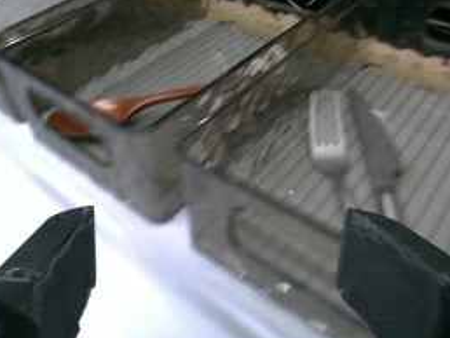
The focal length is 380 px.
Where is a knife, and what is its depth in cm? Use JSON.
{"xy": [379, 150], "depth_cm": 26.8}
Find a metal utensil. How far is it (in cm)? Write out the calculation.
Location: (327, 138)
Edges: (312, 151), (346, 147)
Apparent size = sqrt((346 - 312)^2 + (151 - 147)^2) = 34 px
True size ≈ 2.4 cm
Distance = focal length * true size / apparent size = 380 * 2.4 / 34 = 26.8 cm
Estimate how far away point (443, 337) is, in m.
0.066
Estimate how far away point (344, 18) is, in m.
0.271
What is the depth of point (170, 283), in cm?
21.4
